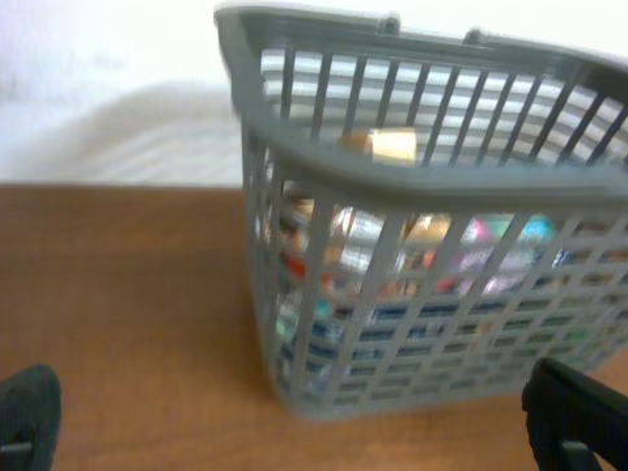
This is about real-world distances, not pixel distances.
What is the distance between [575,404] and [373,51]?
40.2cm

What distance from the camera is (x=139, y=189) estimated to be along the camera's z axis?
0.599 meters

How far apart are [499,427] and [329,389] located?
0.191 metres

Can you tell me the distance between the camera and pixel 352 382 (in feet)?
1.013

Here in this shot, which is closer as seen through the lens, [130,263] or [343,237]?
[343,237]

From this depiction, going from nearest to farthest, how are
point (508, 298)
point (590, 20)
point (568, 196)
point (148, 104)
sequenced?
point (568, 196) < point (508, 298) < point (148, 104) < point (590, 20)

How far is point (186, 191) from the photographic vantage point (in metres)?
0.611

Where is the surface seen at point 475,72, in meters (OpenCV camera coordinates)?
(0.176, -0.177, 0.461)

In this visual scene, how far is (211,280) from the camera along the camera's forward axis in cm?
48.3

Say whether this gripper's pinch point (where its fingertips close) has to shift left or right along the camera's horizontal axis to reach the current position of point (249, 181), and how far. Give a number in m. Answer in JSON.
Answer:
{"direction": "left", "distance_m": 0.052}

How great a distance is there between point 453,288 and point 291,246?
10.0 centimetres

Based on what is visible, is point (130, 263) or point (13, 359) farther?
point (130, 263)

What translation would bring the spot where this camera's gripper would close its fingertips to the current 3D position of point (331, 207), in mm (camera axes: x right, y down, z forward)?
(9, -47, 97)

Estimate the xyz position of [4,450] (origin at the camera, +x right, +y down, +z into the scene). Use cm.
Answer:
(-5.0, 3.4, 6.7)

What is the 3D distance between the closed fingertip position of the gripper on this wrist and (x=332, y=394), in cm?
24.3

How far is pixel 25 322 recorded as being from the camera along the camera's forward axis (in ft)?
1.312

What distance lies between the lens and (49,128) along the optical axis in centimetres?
53.3

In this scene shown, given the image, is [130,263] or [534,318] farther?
[130,263]

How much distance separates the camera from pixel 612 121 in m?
0.456

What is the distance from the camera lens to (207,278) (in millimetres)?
484

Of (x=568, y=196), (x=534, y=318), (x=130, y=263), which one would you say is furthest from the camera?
(x=130, y=263)

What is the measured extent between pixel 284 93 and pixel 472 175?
0.283 metres

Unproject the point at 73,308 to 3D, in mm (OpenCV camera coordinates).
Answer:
(-241, 73, 422)

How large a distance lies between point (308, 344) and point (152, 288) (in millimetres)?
247

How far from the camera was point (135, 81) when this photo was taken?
523 mm

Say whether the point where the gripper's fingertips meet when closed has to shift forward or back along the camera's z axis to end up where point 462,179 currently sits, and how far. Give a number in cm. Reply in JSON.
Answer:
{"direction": "forward", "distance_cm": 7.5}

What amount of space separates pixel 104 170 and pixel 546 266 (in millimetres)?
552
